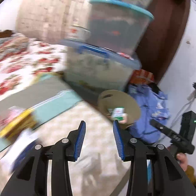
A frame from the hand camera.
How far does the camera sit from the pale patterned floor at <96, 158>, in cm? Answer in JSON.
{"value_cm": 20.4}
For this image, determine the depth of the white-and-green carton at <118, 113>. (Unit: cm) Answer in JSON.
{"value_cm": 50.0}
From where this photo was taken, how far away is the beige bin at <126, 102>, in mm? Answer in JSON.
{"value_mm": 494}
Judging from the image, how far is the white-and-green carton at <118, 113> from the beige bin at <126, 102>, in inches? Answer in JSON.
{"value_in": 2.9}
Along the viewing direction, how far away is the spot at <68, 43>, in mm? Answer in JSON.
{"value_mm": 412}
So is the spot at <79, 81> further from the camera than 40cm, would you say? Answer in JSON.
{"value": true}
